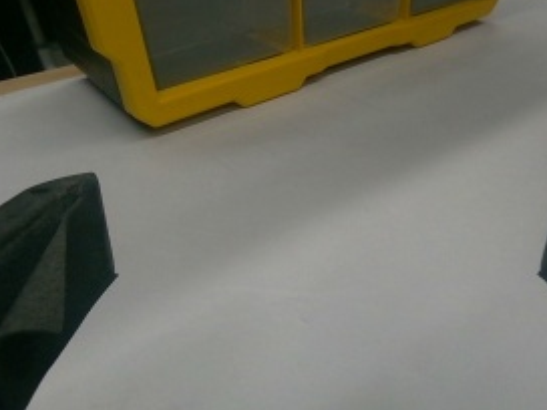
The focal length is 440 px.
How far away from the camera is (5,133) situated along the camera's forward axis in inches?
12.38

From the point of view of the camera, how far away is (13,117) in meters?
0.33

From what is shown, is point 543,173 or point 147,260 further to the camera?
point 543,173

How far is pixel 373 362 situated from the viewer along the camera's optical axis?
152mm

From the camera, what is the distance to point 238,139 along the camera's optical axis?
0.29 meters

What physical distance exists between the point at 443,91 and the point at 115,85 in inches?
9.24

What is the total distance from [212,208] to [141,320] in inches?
2.91

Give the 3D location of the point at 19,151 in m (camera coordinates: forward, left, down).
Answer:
(0.292, 0.162, -0.034)

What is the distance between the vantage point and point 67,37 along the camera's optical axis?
333mm

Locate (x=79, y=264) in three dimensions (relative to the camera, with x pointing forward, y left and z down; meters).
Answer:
(0.081, 0.035, 0.011)

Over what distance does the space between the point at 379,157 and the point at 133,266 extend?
5.94 inches

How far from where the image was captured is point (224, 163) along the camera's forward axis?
10.46 inches

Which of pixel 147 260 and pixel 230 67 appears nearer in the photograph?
pixel 147 260

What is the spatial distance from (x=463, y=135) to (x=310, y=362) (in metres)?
0.19

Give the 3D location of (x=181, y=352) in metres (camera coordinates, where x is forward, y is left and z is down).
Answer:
(0.162, 0.033, 0.055)

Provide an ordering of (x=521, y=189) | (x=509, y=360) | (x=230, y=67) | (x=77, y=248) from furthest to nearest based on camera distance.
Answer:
(x=230, y=67) > (x=521, y=189) > (x=509, y=360) > (x=77, y=248)

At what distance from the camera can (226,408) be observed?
0.14 m

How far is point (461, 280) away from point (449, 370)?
0.04 m

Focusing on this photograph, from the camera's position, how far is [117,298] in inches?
7.32

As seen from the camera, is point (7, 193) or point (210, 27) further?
point (210, 27)

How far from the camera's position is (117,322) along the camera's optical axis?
0.578 feet

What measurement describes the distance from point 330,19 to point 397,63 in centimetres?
7.7

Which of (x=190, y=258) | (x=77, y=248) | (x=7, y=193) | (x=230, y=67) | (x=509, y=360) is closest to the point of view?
(x=77, y=248)
